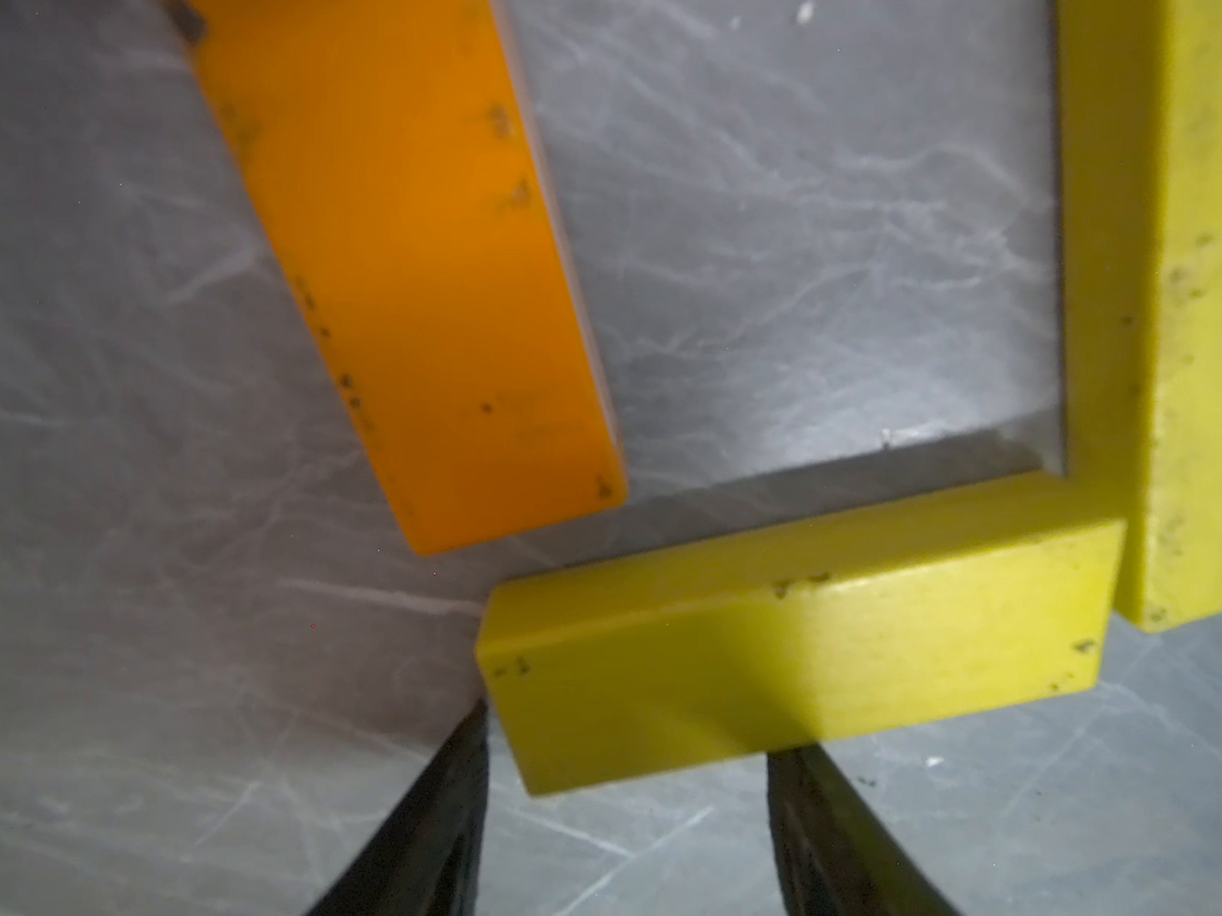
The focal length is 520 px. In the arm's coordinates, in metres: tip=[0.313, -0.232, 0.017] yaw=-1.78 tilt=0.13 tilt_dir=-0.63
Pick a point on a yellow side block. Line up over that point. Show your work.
Yellow side block: pixel (918, 610)
Where the gripper would land: (632, 731)
Offset right in the image: about 0.040 m
Offset up in the image: about 0.035 m
Image right, in the arm's axes = (cos(yaw), sin(yaw)) = (cos(-1.78), sin(-1.78)) = (-0.208, -0.978)
Image up, in the arm's axes = (-sin(yaw), cos(yaw)) = (0.978, -0.208)
Move = offset right * image right + offset up * image up = 0.040 * (-0.208, -0.978) + 0.035 * (0.978, -0.208) = (0.026, -0.046) m
New position = tip + move = (0.313, -0.232) + (0.026, -0.046) = (0.339, -0.278) m
Length of the move = sqrt(0.026^2 + (-0.046)^2) = 0.053 m
Lined up already (within 0.02 m)? 0.053 >= 0.02, so no
